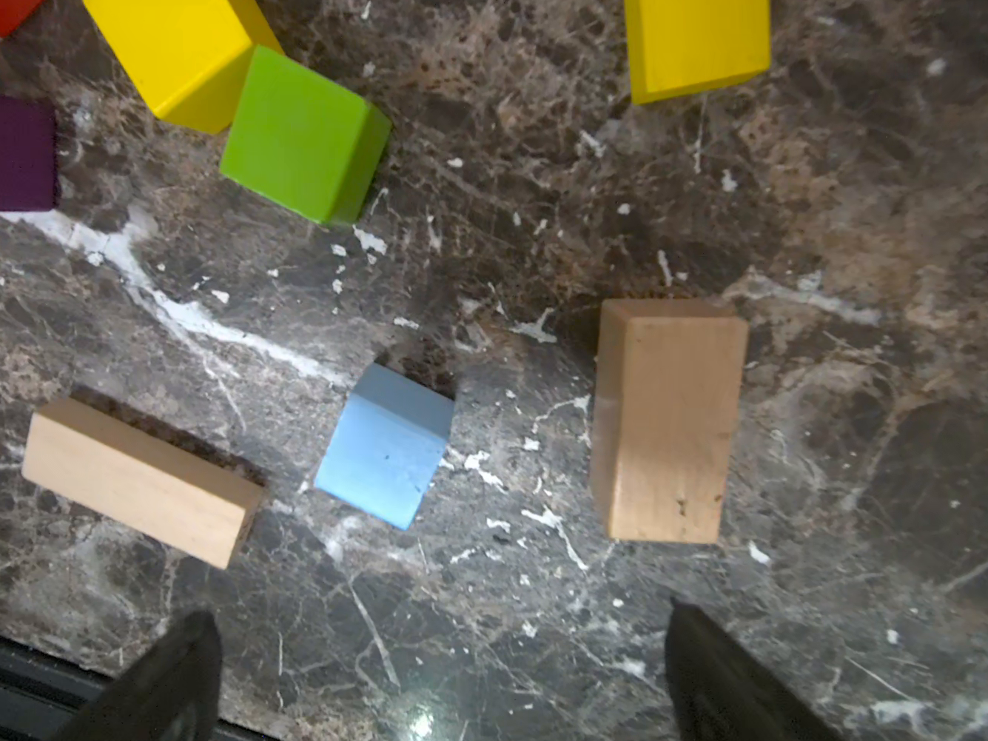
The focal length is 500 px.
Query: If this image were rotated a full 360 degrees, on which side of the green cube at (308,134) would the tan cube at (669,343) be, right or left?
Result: Right.
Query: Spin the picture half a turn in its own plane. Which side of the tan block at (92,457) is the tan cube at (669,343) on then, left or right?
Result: Left.
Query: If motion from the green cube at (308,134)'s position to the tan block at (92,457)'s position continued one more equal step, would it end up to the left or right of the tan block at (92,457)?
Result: Left.
